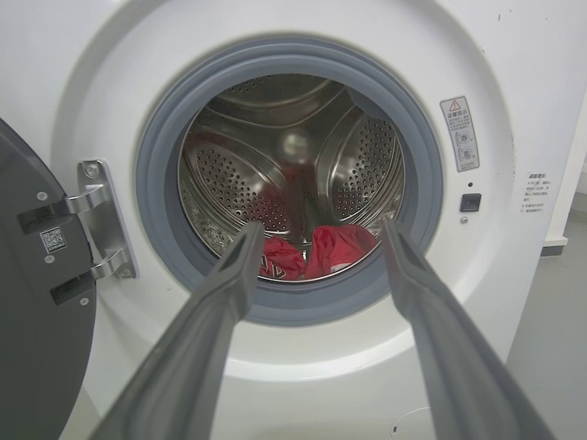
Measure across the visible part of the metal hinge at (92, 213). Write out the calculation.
Real size ~ 12.3 cm
Edges: (78, 163), (110, 274)
Size in pixels = sqrt((110 - 78)**2 + (274 - 163)**2) = 116 px
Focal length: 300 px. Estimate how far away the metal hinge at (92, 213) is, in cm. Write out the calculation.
Distance from the camera = focal length * real size / size in pixels = 300 * 12.3 / 116 = 31.8 cm
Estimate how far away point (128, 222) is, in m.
0.335
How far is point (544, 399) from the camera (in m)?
0.614
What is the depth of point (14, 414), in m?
0.247
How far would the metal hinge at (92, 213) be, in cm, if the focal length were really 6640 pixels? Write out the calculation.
Distance from the camera = focal length * real size / size in pixels = 6640 * 12.3 / 116 = 704.1 cm
